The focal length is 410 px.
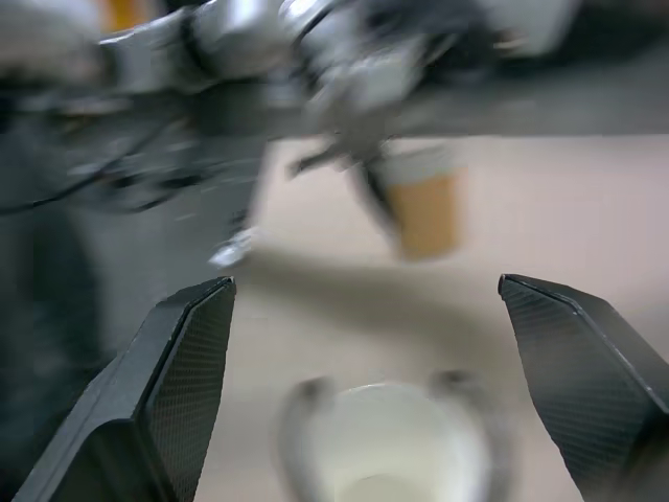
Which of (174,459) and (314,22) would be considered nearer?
(174,459)

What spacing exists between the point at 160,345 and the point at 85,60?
37.9cm

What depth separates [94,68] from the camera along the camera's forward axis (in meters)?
0.354

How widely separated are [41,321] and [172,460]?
1.041 metres

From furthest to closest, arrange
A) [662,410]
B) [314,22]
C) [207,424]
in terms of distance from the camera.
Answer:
[314,22], [207,424], [662,410]

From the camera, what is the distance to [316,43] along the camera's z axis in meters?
0.276

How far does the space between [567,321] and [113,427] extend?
0.252 ft

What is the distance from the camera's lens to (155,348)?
0.066 m

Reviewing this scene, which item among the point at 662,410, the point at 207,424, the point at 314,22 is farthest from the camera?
the point at 314,22

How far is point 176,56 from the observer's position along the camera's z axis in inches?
13.57

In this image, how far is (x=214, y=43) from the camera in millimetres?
318

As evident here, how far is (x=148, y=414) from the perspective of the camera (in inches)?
2.29

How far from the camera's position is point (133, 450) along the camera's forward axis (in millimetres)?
58

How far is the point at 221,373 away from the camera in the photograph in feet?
0.297

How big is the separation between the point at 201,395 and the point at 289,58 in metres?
0.286

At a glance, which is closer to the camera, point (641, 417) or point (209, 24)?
point (641, 417)

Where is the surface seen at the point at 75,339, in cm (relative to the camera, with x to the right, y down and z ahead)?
(-58.9, 20.6, 94.7)

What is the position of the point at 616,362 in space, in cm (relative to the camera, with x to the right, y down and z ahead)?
(4.5, 1.8, 6.4)

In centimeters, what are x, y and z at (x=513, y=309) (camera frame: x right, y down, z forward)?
(4.4, 1.4, 9.7)

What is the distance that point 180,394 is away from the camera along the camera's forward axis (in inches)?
2.66

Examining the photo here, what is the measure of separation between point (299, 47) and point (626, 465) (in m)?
0.293

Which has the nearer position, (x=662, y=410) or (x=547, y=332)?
(x=662, y=410)

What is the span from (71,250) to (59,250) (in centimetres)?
2.5
